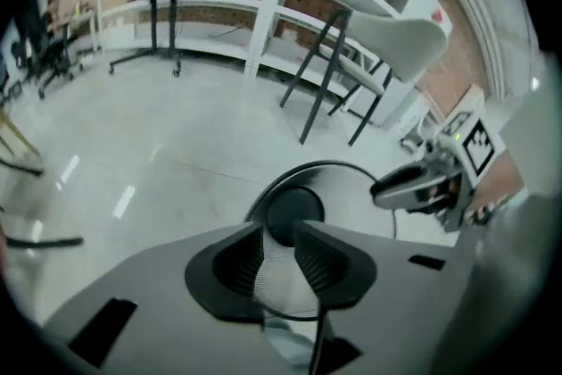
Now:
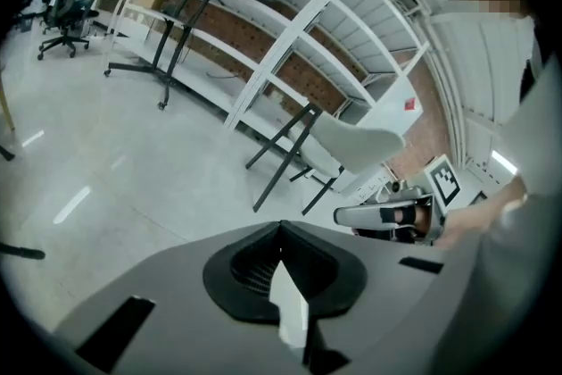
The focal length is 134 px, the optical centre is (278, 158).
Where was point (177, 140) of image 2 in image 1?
[202, 96]
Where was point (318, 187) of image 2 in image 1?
[357, 120]
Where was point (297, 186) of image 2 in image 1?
[336, 119]
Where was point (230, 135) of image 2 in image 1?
[254, 80]
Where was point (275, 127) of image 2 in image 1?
[297, 64]
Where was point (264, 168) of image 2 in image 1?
[298, 105]
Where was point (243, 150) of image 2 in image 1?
[272, 91]
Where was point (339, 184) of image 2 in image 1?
[379, 115]
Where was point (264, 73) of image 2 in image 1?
[270, 9]
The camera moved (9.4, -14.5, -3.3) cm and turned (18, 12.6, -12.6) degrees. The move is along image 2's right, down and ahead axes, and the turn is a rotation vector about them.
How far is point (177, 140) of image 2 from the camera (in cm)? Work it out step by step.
In image 1: (202, 96)
Lens distortion: too large to triangulate
Estimated depth ≈ 70.7 cm
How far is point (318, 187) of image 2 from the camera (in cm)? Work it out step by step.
In image 1: (357, 120)
Lens distortion: too large to triangulate
Estimated depth ≈ 147.4 cm
